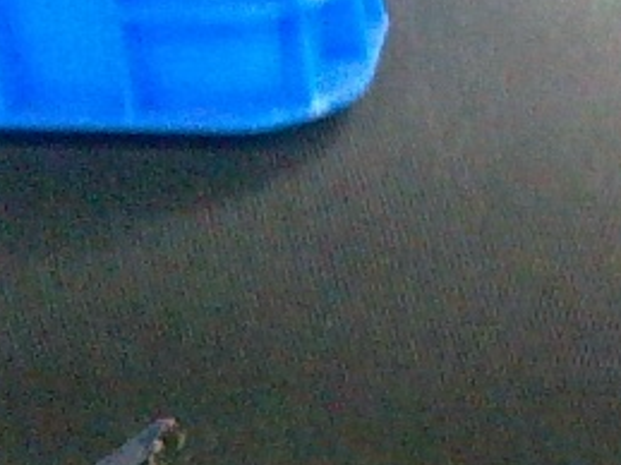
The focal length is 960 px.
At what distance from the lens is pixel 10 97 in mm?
230

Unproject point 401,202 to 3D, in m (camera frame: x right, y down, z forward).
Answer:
(0.021, -0.007, 0.213)

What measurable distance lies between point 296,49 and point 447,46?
8.4 centimetres

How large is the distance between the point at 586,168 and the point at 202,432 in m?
0.104

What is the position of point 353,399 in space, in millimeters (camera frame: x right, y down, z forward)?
(9, 32, 183)

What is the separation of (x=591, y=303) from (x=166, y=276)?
0.086 metres

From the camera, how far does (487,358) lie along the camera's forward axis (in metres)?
0.182

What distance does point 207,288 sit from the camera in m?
0.201

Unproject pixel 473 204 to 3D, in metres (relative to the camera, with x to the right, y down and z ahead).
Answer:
(0.036, -0.006, 0.211)

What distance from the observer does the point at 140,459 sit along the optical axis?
9.5 cm

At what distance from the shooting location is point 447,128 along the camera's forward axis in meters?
0.239

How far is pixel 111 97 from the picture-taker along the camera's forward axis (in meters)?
0.229

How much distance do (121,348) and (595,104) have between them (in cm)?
13.4

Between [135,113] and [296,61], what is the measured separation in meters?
0.039

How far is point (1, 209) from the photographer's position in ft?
0.730

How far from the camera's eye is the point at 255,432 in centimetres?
18.5

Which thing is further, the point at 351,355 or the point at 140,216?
the point at 140,216

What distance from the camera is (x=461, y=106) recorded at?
0.818 feet

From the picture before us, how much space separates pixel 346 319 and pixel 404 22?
0.471 ft
